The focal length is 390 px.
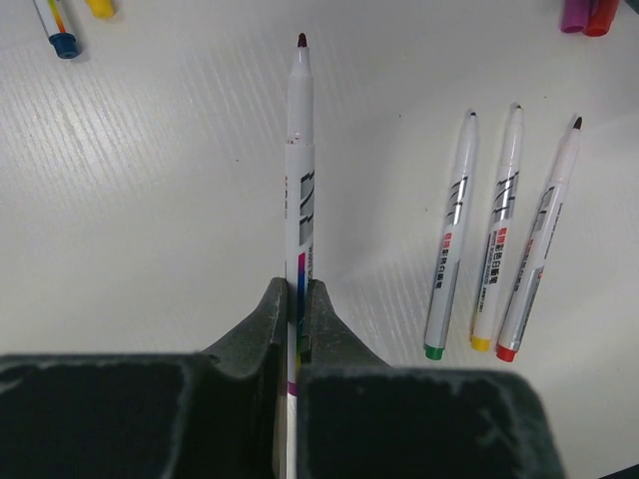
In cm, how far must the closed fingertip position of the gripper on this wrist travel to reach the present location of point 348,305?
6.2

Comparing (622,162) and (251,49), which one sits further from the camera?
(622,162)

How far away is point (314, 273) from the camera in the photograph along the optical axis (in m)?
0.203

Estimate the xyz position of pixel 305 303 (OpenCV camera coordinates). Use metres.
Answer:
(-0.004, 0.018, 0.114)

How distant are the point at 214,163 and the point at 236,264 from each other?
0.052m

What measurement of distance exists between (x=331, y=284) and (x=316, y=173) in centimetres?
5.8

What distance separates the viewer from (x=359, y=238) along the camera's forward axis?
0.664 ft

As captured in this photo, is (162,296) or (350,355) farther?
(162,296)

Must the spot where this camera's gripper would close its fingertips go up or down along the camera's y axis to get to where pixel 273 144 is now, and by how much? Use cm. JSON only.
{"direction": "up", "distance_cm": 6.7}

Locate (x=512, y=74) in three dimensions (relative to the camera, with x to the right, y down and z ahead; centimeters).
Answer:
(9.9, -8.6, 19.7)

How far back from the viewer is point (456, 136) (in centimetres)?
19.9

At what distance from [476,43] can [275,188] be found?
0.408 feet

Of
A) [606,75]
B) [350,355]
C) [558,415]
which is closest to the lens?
[350,355]

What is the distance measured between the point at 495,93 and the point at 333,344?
173 millimetres

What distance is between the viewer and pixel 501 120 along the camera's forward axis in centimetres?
20.0

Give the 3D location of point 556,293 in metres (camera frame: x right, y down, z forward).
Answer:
(0.133, 0.029, 0.217)

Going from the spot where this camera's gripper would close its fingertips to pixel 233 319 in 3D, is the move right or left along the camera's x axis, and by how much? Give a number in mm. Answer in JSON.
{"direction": "left", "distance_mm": 45}

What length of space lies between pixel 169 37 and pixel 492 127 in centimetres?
16.5

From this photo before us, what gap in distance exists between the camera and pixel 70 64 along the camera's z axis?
0.179m

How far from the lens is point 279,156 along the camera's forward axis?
193mm

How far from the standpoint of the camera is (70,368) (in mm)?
34

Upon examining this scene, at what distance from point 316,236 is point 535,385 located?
156 mm

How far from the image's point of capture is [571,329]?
0.221 m

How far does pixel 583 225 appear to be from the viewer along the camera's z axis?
212 mm

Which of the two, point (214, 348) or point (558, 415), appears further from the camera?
point (558, 415)

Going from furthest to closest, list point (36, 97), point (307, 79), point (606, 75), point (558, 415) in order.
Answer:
point (558, 415) > point (606, 75) > point (36, 97) > point (307, 79)

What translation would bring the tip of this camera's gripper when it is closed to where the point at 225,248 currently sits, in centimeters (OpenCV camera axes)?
(-4.8, -1.5, 4.8)
